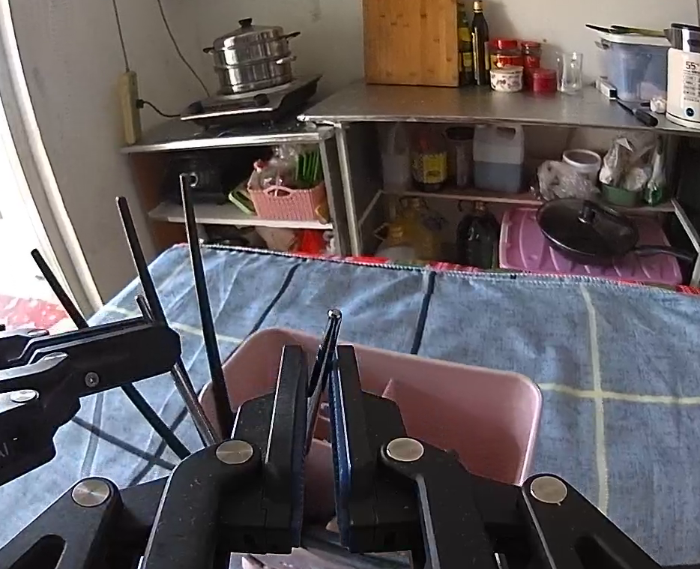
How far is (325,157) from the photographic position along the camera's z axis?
1.142 metres

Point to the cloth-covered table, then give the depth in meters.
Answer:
(654, 417), 0.299 meters

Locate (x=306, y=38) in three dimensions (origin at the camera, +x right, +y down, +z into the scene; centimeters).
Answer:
(-13.7, -83.8, 141.6)

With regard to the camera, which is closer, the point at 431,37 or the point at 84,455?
the point at 84,455

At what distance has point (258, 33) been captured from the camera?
3.811 ft

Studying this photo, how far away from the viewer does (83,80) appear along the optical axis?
3.625 feet

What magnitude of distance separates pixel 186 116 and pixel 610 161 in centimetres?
125.0

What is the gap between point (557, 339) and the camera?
15.41 inches

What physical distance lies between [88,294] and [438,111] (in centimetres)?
120.8

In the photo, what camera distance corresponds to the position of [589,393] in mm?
337

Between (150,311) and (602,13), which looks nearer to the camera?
(150,311)

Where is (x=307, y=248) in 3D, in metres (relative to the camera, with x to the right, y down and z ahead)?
(-0.144, -0.122, 1.566)

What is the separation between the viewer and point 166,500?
6.5 cm

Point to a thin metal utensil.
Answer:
(328, 342)

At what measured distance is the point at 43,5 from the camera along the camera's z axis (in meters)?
0.900

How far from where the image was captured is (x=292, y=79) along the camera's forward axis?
4.256 feet

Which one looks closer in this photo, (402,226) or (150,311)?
(150,311)

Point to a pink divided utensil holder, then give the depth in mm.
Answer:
[467, 402], 205 mm

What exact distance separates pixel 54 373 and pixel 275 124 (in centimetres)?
116.2

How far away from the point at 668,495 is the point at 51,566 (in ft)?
1.130
